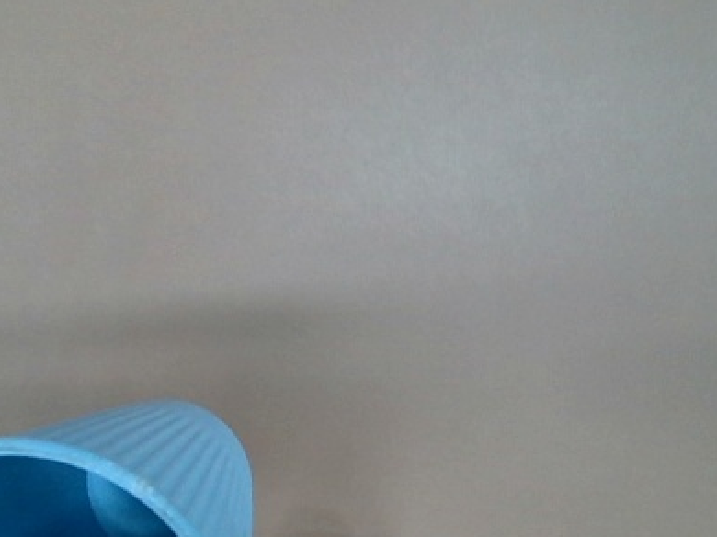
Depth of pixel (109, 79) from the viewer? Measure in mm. Close to 516 millimeters.
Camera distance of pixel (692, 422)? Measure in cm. 55.1 centimeters, roughly.
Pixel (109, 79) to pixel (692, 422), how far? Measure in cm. About 50.2 centimeters.
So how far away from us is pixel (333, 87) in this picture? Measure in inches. Maybe 20.6 inches.
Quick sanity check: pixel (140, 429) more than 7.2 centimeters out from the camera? Yes
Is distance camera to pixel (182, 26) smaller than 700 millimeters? Yes
